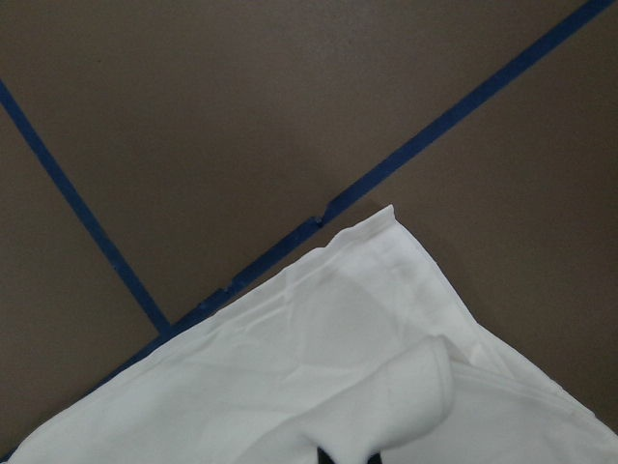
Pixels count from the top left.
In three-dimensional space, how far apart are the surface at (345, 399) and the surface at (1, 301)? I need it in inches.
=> 10.4 inches
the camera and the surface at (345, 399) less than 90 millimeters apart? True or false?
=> false
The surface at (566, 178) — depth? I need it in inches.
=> 10.2 inches
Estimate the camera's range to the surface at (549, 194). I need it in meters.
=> 0.261 meters
